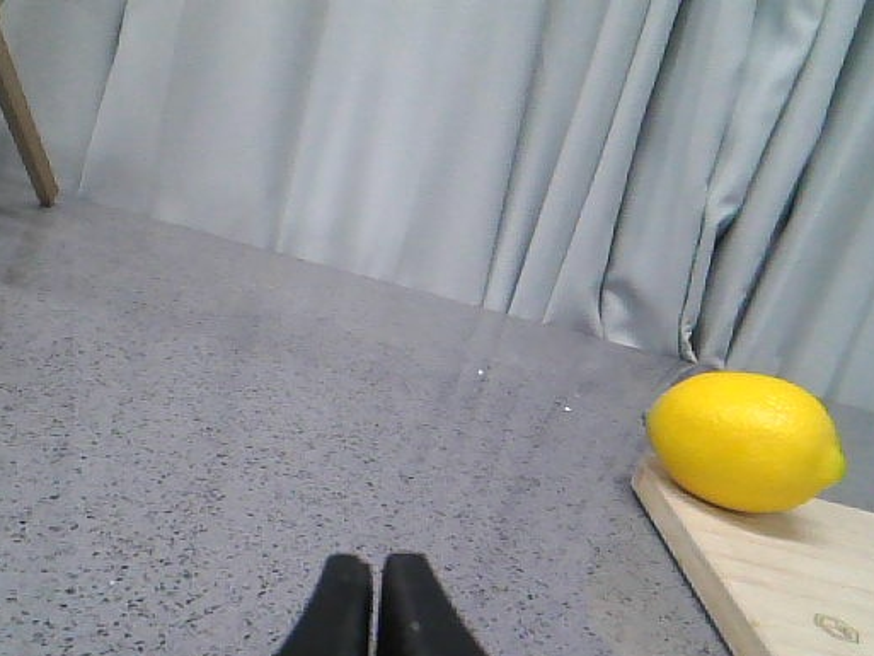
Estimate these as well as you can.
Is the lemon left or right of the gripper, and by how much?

Right 17.2cm

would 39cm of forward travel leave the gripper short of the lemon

No

